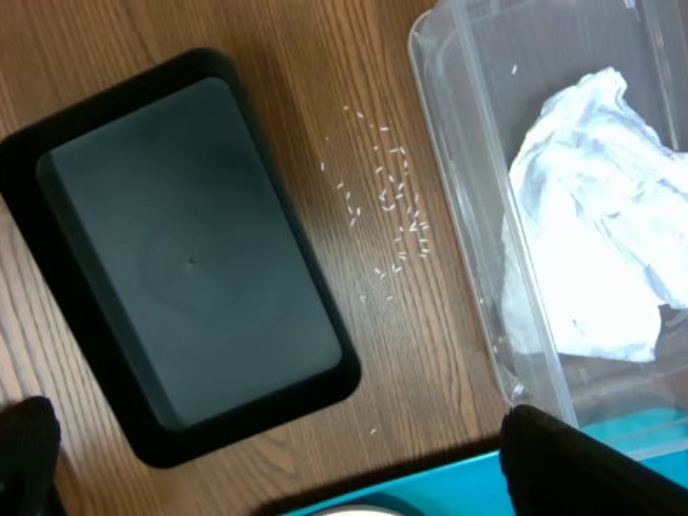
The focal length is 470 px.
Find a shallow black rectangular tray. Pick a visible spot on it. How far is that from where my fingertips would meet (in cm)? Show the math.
Where the fingertips would meet: pixel (278, 424), depth ≈ 9.5 cm
Shallow black rectangular tray: pixel (171, 436), depth ≈ 39.1 cm
Ahead = object depth − fingertip depth = 39.1 − 9.5 = 29.6 cm
Right of the fingertips ≈ -9.3 cm
Down from the fingertips ≈ 11.5 cm
Distance = √(ahead² + right² + down²) = √(29.6² + (-9.3)² + 11.5²) = 33.1 cm
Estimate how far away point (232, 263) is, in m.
0.371
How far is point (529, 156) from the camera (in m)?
0.334
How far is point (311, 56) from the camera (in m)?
0.348
